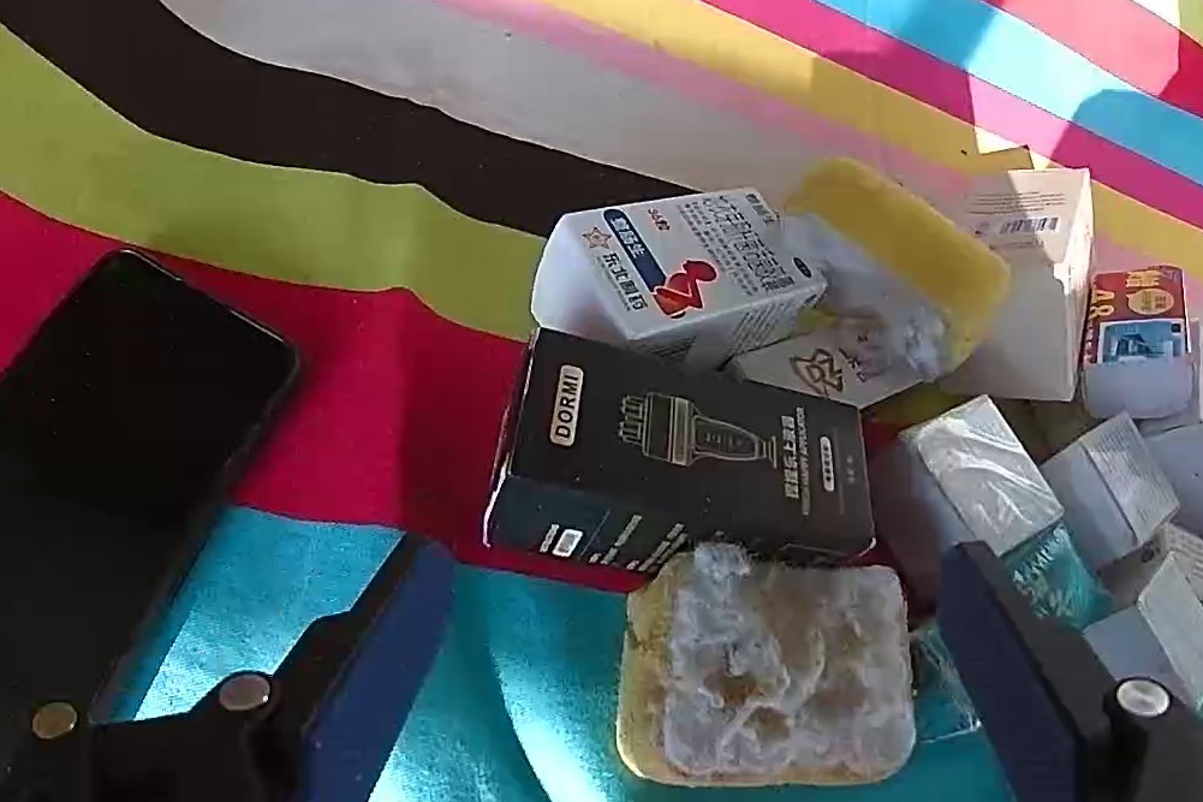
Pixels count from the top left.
**Question:** Is the black box near 629,456 too wide to fit between the fingers when they open to 0.02 metres?
**Answer:** Yes.

**Question:** Which horizontal direction in the frame leads the yellow sponge near 889,255 to the black box near 629,456?
**Answer:** Left.

**Question:** Which way must the black phone near 75,494 move to be centred horizontally in the photo, right or left?
**Answer:** Right.

**Question:** To end up at the black phone near 75,494, does the yellow sponge near 889,255 have to move farther from the camera or closer to it?
**Answer:** Closer.

**Question:** Is the black phone near 75,494 down or up from the yellow sponge near 889,255 as it appears in the image?
**Answer:** Down.

**Question:** Which direction on screen, down or up, brings the black box near 629,456 to the yellow sponge near 889,255?
**Answer:** Up.

